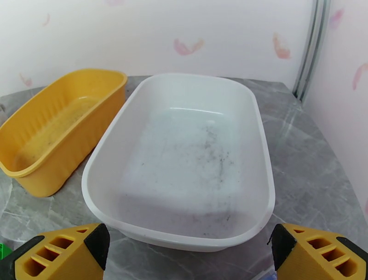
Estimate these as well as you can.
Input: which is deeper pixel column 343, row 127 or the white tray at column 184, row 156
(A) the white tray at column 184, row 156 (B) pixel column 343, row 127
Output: (B) pixel column 343, row 127
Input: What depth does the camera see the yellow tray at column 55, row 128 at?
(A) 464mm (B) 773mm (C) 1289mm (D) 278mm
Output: (D) 278mm
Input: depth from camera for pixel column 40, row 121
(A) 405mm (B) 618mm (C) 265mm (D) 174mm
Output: (C) 265mm
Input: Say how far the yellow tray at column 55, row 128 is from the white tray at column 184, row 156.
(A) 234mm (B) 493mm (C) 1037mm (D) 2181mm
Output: (A) 234mm
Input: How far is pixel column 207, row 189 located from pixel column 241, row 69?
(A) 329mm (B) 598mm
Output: (A) 329mm
